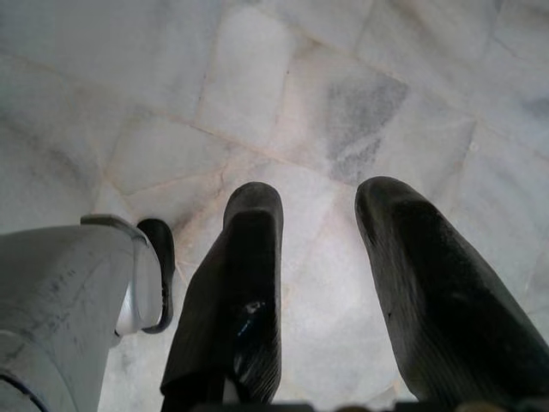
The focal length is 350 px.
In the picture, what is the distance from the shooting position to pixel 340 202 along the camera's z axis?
67.9 centimetres

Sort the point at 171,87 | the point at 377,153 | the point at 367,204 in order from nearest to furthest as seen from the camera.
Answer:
1. the point at 367,204
2. the point at 171,87
3. the point at 377,153

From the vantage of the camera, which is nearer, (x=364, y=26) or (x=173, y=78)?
(x=173, y=78)

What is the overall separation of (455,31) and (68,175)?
2.757ft

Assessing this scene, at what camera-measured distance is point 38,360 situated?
0.386ft

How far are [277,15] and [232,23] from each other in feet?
0.30

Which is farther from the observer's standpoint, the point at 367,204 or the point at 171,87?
the point at 171,87

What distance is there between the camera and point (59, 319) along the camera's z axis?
13.2cm

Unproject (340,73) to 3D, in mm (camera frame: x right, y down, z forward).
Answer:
(130, -256, 687)

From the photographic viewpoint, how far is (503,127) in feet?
2.58

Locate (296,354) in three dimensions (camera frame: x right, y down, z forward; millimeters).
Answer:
(39, 289, 649)

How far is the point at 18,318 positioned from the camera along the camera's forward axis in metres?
0.12

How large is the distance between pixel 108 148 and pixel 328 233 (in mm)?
428

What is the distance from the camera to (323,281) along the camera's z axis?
26.28 inches

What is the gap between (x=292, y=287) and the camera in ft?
2.14

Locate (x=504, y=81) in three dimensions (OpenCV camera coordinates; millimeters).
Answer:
(532, -280, 799)

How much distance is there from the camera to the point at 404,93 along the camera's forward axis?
2.355 feet

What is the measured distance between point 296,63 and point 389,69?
199 millimetres

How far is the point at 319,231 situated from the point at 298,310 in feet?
0.51

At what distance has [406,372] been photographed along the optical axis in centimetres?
7.1

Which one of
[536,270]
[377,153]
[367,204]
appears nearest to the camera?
[367,204]

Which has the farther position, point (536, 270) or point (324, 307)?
point (536, 270)

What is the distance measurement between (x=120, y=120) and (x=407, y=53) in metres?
0.59
